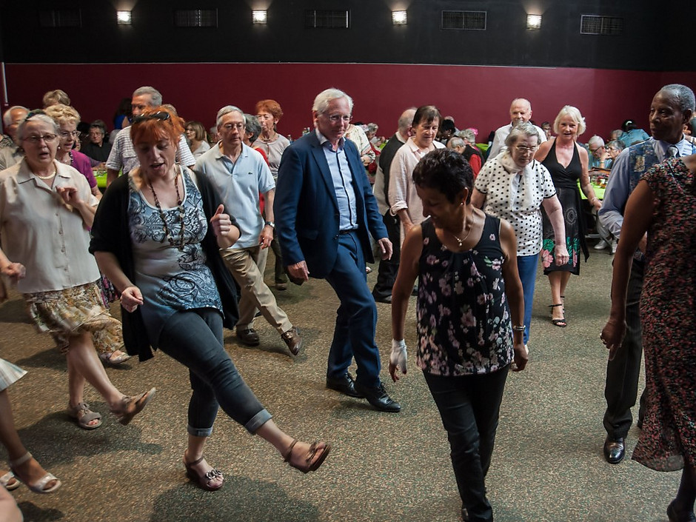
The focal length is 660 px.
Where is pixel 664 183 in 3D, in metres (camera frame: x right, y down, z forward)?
(1.02, -0.25, 2.12)

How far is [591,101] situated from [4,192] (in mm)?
14082

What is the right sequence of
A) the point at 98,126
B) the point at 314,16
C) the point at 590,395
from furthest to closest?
the point at 314,16
the point at 98,126
the point at 590,395

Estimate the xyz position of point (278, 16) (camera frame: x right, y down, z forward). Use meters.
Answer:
(-1.50, -5.23, 14.04)

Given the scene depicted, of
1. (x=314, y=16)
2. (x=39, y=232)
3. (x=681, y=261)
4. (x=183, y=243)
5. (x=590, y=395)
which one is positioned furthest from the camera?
(x=314, y=16)

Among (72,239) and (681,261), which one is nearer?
(681,261)

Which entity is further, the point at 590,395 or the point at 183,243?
the point at 590,395

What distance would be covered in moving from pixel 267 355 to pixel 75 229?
165 cm

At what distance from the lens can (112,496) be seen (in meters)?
2.81

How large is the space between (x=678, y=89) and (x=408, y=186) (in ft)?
7.88

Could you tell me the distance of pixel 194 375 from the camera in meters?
2.73

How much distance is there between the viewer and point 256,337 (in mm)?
4688

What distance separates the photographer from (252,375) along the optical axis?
4125 mm

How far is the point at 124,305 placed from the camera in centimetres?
244

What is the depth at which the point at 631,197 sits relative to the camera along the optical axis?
224 cm

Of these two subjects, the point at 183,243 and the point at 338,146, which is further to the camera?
the point at 338,146

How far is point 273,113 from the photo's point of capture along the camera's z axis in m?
6.29

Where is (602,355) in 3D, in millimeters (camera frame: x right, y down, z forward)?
(1698, 628, 4375)

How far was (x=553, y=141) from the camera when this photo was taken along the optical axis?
4953mm

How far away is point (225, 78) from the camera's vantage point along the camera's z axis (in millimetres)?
14281

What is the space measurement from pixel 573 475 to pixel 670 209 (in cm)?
137

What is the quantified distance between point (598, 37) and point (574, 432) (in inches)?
528

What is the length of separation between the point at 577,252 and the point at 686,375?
121 inches
